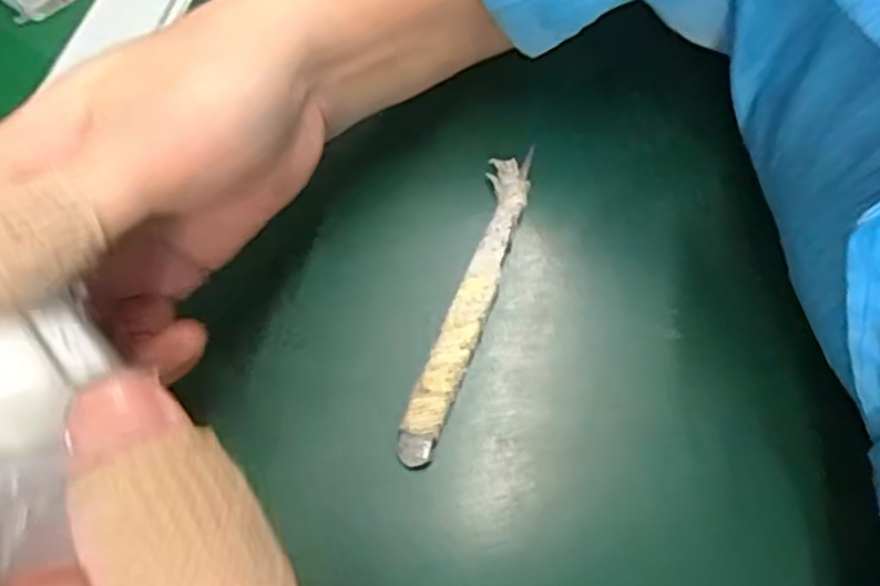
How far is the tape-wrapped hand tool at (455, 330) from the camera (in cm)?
24.3
